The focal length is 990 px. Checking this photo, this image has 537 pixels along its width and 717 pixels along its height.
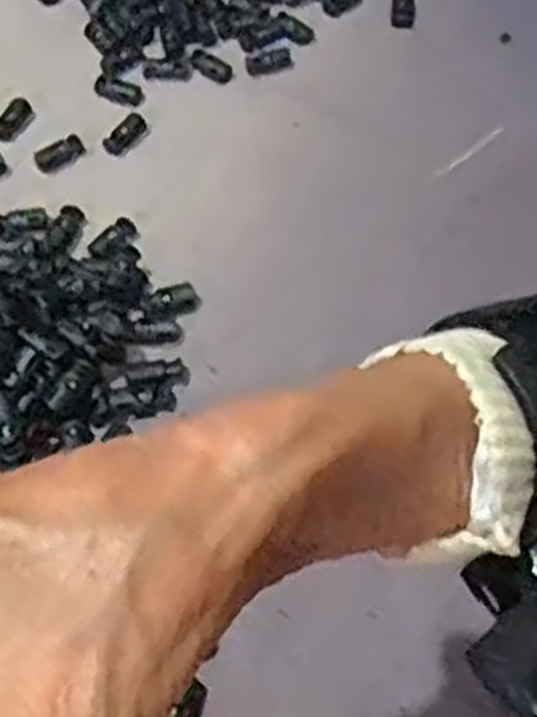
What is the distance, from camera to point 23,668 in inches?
6.19

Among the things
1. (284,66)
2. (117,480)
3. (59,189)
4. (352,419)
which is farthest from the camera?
(284,66)

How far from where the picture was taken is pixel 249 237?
52.1 centimetres

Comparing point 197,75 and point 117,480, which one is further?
point 197,75

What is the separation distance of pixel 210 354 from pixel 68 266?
0.275 feet

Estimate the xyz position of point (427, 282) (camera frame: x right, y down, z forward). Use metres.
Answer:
(0.082, -0.040, 0.513)

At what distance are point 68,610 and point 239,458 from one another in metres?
0.043

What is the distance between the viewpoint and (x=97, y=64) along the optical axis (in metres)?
0.583

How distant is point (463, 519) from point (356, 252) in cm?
29.8

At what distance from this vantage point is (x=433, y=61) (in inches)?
23.53

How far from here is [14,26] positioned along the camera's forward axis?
0.599 m

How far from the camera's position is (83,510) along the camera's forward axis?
6.79 inches

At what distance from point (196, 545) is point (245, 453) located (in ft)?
0.074

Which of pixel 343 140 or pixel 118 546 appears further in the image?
pixel 343 140

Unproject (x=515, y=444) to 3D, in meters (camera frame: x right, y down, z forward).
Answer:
(0.054, 0.018, 0.221)

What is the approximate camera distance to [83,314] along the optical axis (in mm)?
475

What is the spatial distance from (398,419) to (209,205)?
0.334m

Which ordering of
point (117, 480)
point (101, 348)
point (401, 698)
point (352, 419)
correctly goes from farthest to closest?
1. point (101, 348)
2. point (401, 698)
3. point (352, 419)
4. point (117, 480)

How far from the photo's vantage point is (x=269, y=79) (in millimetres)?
581

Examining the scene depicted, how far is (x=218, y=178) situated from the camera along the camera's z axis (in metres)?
0.538

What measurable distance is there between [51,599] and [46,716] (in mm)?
17

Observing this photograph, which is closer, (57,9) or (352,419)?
(352,419)

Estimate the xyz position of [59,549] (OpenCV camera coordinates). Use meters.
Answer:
(-0.035, 0.031, 0.168)
